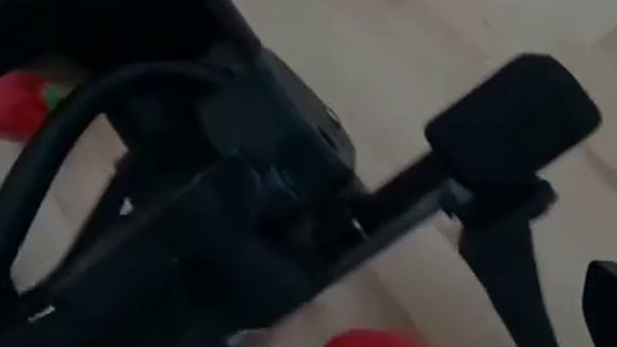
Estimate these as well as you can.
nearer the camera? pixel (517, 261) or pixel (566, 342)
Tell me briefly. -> Pixel (517, 261) is closest.
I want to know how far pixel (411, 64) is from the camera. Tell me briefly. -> 35.3 cm, roughly.
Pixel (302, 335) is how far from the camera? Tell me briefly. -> It's 32.2 cm away.
